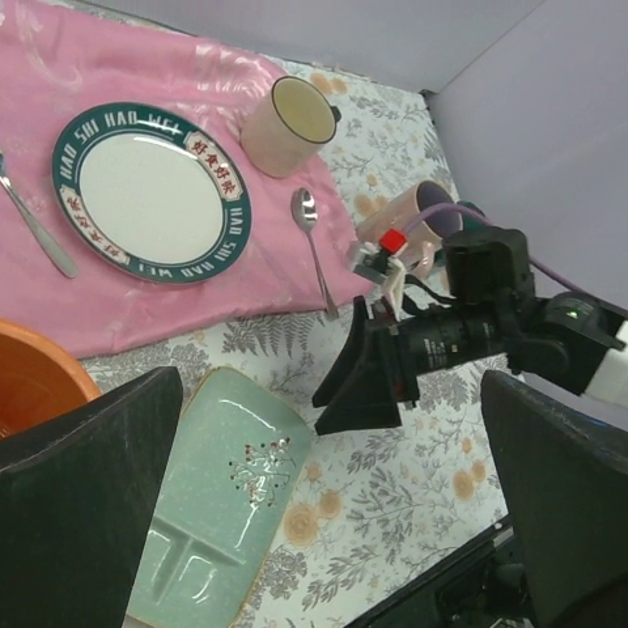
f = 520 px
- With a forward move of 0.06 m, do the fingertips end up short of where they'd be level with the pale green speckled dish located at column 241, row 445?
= yes
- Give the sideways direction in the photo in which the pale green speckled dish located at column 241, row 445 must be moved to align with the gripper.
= right
